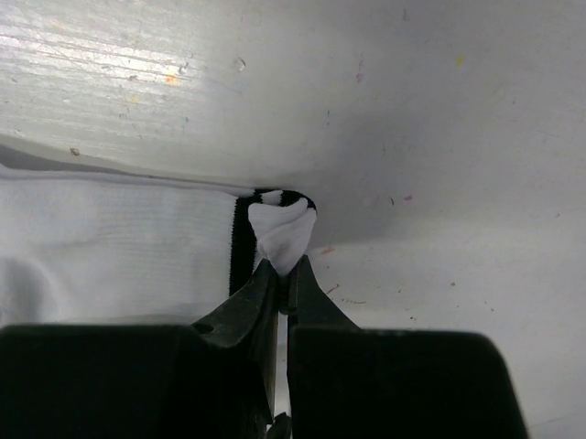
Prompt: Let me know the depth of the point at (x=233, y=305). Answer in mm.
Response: 92 millimetres

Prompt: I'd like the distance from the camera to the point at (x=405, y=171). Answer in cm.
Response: 13.7 centimetres

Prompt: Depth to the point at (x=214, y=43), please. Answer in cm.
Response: 10.3 centimetres

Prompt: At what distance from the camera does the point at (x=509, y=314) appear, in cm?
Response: 20.8 centimetres

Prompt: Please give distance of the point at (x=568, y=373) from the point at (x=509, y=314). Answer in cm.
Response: 11.8 centimetres

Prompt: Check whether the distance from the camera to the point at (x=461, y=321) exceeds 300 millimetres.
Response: nope

